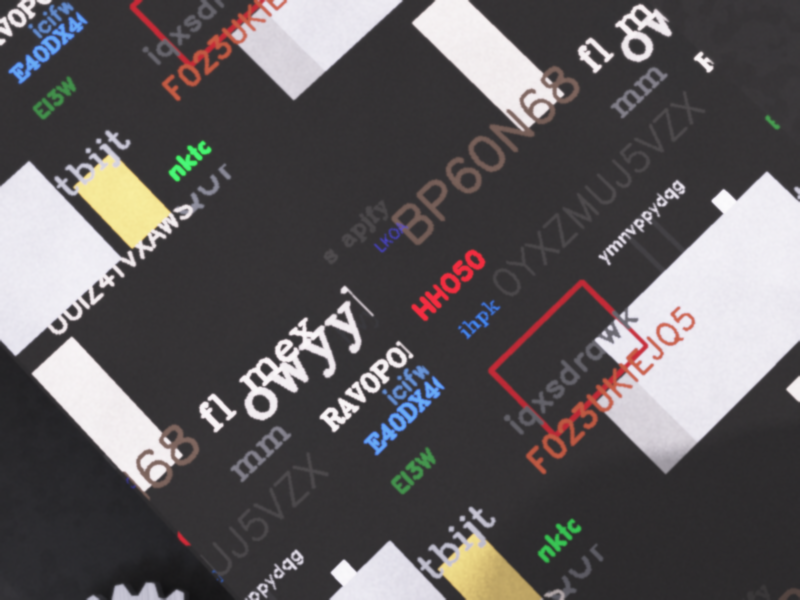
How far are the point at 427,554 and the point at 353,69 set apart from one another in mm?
111

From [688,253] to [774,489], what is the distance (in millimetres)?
55

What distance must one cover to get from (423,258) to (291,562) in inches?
2.87

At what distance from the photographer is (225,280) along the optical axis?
1.044 ft

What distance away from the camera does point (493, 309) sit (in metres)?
0.317

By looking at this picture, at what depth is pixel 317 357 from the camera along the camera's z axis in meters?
0.315

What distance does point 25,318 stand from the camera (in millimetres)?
317

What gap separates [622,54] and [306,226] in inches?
3.25

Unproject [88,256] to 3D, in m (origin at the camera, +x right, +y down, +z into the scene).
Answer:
(-0.070, -0.010, 0.320)

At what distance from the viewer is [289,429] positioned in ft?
1.025

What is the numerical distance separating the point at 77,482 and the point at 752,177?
17.3cm

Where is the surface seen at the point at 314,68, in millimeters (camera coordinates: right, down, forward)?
(-20, -53, 327)

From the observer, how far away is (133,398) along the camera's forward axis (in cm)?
31.4

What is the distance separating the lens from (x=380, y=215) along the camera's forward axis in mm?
321

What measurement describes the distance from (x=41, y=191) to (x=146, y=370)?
0.157ft

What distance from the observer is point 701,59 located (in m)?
0.326

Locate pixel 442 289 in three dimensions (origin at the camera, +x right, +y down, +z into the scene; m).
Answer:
(0.009, -0.002, 0.317)

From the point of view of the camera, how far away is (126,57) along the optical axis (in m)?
0.328
